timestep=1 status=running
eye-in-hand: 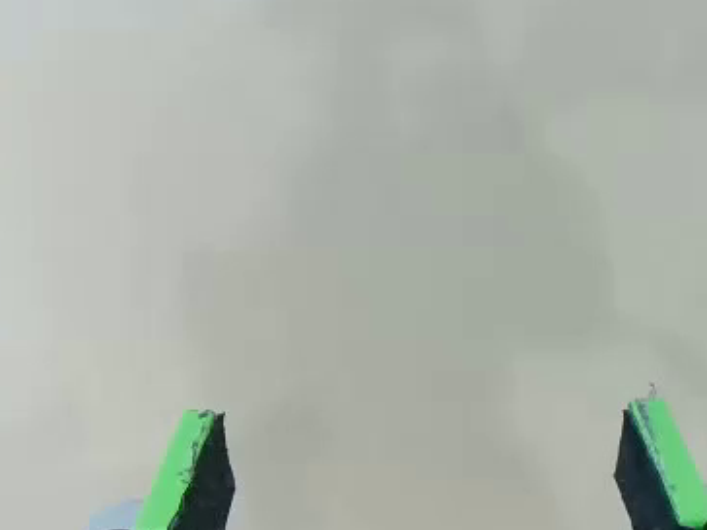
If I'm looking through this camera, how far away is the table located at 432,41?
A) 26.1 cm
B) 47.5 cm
A
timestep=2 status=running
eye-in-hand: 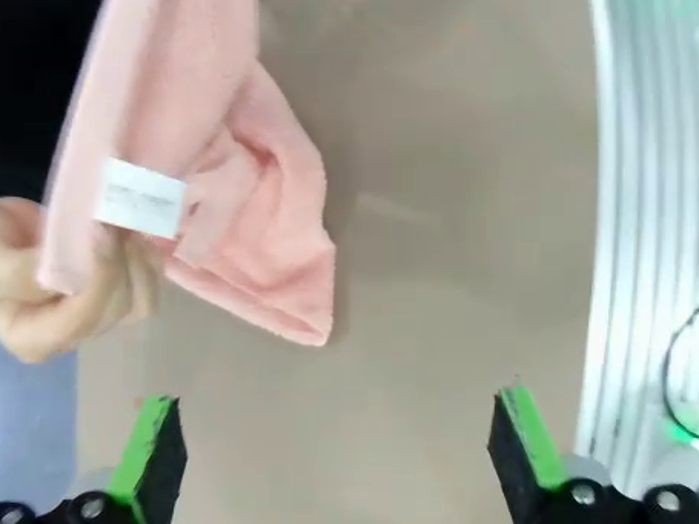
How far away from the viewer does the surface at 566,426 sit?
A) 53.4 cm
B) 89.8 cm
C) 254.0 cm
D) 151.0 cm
A
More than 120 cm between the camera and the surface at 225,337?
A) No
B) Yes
A
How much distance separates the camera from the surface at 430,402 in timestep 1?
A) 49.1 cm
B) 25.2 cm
B
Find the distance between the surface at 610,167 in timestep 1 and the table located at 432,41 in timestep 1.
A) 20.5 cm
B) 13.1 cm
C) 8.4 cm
C
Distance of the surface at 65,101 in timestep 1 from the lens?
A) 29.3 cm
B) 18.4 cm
A
